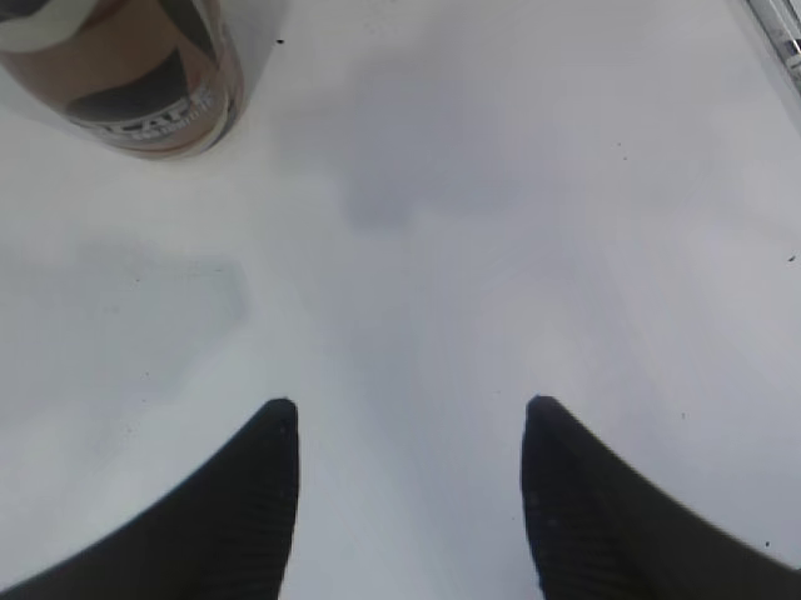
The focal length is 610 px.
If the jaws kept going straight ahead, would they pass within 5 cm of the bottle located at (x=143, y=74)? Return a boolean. False
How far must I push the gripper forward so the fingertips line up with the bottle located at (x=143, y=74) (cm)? 5.5 cm
